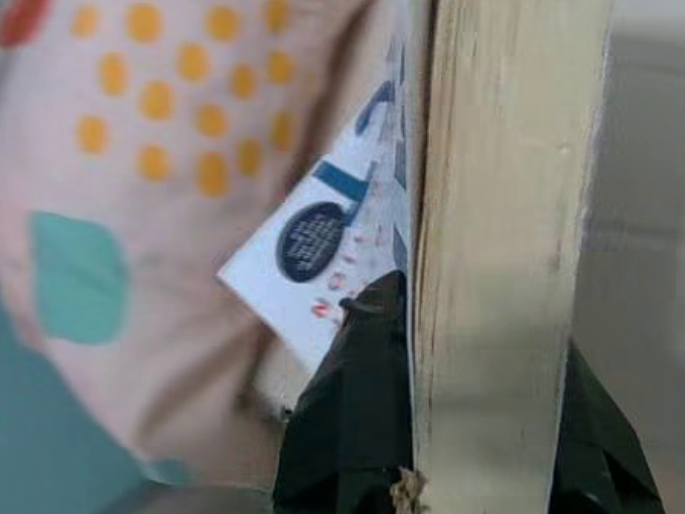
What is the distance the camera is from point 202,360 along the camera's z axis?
264mm

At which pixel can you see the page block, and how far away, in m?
[505,167], 0.064 m

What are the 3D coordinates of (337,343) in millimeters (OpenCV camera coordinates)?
(-1, 12, 85)

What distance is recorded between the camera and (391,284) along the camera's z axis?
0.101 metres

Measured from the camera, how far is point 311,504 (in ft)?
0.224

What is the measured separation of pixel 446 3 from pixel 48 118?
0.771 feet

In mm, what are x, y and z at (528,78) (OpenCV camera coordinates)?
(19, -19, 63)

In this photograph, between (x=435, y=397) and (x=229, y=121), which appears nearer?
(x=435, y=397)

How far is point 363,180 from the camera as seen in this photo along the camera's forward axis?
0.237 m

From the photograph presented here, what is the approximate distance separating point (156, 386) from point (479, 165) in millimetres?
221

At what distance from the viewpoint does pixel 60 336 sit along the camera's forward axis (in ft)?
0.869

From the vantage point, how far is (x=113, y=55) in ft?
0.824

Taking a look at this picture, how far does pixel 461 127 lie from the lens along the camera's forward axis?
0.064m

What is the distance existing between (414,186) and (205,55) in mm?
218

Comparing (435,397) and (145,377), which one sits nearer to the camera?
(435,397)

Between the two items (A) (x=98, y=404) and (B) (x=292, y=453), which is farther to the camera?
(A) (x=98, y=404)

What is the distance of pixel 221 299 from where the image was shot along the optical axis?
10.50 inches
